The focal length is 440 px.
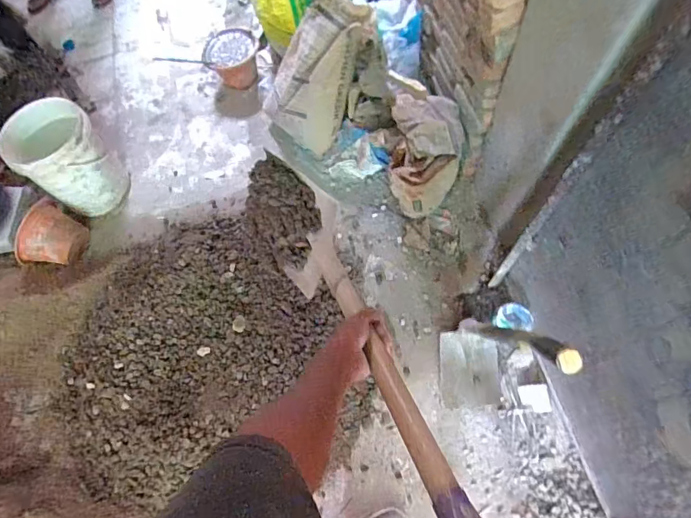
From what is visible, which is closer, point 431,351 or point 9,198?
point 431,351

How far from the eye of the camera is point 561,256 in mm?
1119

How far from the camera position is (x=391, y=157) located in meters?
1.49

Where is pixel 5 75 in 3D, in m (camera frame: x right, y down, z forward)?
(-1.566, -0.844, 1.954)

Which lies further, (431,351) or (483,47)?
(431,351)

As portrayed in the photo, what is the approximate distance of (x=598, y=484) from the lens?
45.21 inches

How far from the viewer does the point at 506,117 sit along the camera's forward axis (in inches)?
47.76

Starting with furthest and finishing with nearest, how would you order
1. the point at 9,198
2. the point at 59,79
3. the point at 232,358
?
the point at 59,79, the point at 9,198, the point at 232,358

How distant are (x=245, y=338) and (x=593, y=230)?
0.97m

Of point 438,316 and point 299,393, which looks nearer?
point 299,393

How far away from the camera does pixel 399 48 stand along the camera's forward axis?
150.8 centimetres

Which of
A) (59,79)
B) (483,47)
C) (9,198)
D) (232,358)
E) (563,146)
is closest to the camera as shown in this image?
(563,146)

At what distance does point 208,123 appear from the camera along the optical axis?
179.3 centimetres

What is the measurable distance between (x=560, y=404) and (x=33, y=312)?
165.9 centimetres

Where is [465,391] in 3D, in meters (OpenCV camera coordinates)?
(0.354, 0.397, 1.319)

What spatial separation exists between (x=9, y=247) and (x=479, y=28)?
1650mm

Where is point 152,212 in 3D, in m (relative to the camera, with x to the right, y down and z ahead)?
(-0.739, -0.175, 1.640)

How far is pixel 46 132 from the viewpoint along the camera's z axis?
4.476 feet

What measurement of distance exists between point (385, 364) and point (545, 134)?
31.42 inches

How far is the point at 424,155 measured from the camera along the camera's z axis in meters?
1.27

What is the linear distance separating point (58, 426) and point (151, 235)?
2.280ft

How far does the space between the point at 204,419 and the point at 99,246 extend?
2.561 feet

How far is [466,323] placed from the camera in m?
1.35
